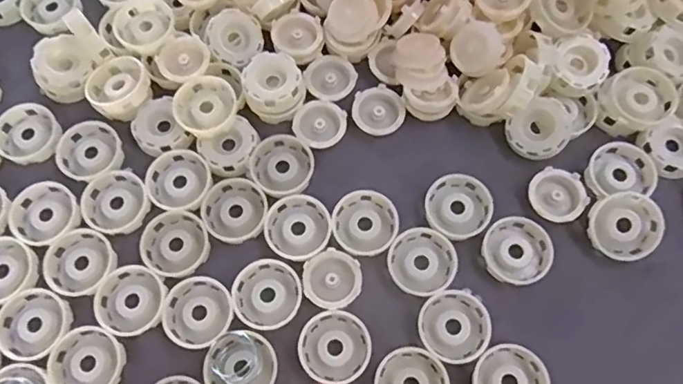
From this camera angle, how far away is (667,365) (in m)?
0.477

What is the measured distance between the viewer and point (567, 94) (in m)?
0.545

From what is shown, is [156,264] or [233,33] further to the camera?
[233,33]

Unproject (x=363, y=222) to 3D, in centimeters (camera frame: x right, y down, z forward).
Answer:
(2.1, 2.9, 51.5)

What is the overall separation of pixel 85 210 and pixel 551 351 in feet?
1.486

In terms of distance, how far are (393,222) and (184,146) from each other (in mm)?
221

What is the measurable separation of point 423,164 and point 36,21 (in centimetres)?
45.4

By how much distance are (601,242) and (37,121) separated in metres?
0.565

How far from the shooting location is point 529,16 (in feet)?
1.756

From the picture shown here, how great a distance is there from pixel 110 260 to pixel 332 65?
29.0 cm

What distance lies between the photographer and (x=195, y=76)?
0.546 metres

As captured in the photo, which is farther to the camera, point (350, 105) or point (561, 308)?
point (350, 105)

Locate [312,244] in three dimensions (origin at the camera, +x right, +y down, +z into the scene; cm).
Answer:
(-2.7, 4.9, 50.9)

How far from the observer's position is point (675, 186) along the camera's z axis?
51.8 centimetres

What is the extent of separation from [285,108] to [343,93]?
6.4cm

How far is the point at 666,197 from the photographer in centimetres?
51.5

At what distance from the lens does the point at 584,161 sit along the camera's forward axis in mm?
530

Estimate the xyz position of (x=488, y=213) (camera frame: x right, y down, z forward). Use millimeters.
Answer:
(138, 20, 513)

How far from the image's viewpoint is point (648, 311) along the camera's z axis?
49.2 cm

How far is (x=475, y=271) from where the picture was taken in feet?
1.660
